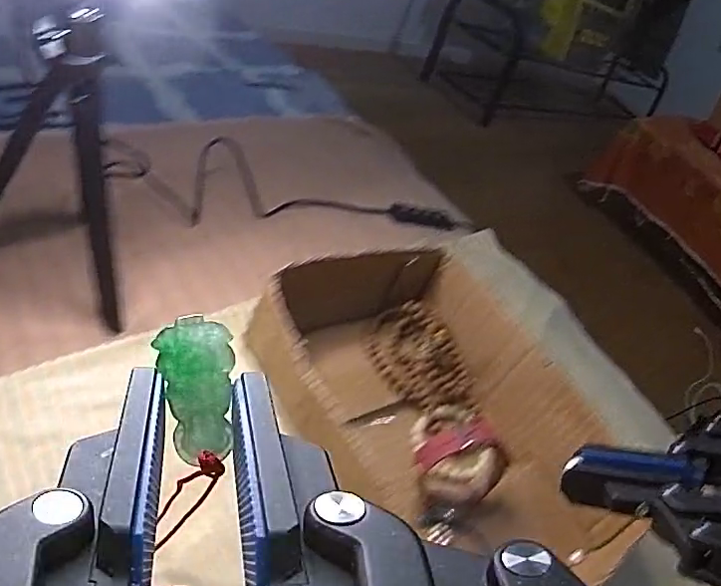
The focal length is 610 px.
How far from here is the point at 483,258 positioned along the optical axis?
594mm

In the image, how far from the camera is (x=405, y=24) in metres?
2.14

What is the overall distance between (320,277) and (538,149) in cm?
170.9

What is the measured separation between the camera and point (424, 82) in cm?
204.3

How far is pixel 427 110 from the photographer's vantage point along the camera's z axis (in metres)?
1.84

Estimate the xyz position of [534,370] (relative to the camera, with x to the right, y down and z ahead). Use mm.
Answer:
(124, 54, 419)

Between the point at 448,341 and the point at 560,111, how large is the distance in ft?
7.24

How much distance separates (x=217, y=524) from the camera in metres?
0.30

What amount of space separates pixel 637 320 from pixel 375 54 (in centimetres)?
132.6

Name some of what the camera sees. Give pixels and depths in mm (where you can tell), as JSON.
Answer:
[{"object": "tripod", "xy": [83, 163], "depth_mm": 321}, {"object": "green pendant", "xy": [194, 393], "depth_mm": 115}, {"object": "box", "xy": [292, 303]}]

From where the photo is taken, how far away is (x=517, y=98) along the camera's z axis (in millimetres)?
2259

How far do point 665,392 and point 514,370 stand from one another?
0.95 metres

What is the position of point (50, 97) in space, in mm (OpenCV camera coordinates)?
(-172, -111, 302)

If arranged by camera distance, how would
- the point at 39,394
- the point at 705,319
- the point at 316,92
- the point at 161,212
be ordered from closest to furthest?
the point at 39,394
the point at 161,212
the point at 316,92
the point at 705,319

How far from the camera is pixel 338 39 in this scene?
202.0 centimetres

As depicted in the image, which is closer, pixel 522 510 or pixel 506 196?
pixel 522 510

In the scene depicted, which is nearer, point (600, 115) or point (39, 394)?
point (39, 394)

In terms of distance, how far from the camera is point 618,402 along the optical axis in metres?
0.52
